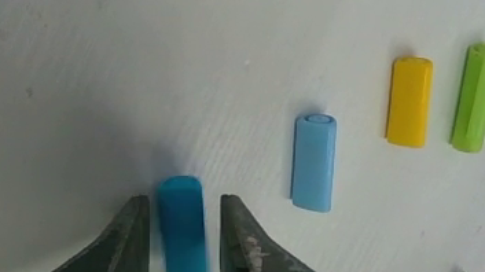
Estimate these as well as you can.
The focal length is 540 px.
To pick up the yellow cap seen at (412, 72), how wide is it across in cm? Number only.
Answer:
1.3
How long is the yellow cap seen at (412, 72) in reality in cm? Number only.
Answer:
3.0
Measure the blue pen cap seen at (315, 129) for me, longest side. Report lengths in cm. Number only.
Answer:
3.2
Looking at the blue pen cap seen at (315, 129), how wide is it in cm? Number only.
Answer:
1.2
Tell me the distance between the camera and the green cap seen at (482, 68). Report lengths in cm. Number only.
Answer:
19.8
